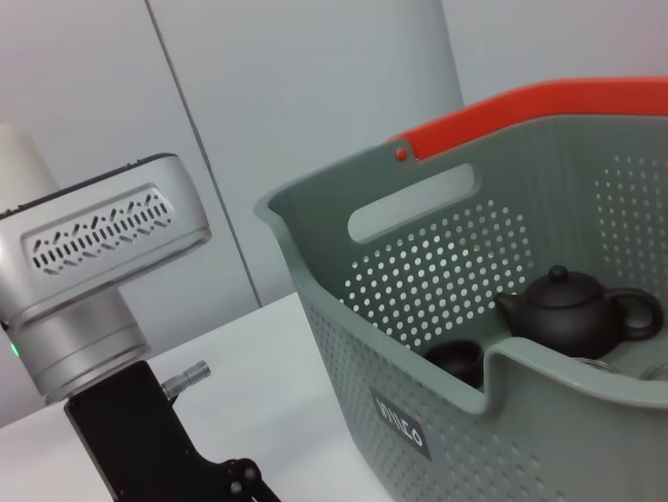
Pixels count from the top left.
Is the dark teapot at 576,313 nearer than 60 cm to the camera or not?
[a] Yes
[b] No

[a]

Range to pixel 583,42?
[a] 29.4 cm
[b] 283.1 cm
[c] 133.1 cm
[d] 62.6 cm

[d]

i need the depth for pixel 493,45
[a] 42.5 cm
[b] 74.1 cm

[b]

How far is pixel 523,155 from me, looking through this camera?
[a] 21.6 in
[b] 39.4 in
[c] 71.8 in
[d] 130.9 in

[a]

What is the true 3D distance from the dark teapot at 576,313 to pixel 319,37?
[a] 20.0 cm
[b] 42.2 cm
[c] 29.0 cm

[b]

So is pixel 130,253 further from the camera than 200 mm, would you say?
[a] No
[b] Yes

[b]

